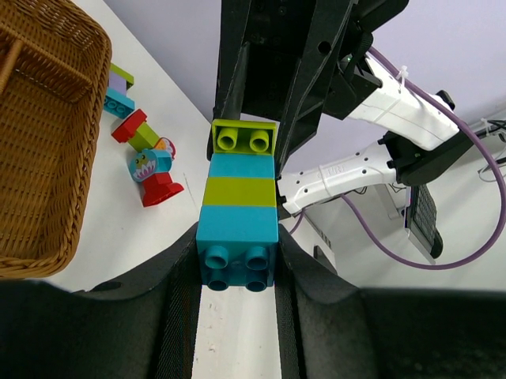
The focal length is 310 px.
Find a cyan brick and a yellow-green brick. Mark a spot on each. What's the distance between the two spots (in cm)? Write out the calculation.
Cyan brick: at (225, 165), depth ≈ 14.9 cm
Yellow-green brick: at (224, 191), depth ≈ 13.5 cm
Difference across the image ≈ 1.2 cm
Depth difference = 14.9 - 13.5 = 1.4 cm
Straight-line distance = √(difference across the image² + depth difference²) = √(1.2² + 1.4²) = 1.8 cm
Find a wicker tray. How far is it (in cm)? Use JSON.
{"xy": [73, 47], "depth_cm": 47.3}
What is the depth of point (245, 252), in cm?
11.9
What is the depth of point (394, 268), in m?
1.317
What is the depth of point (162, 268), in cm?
9.0
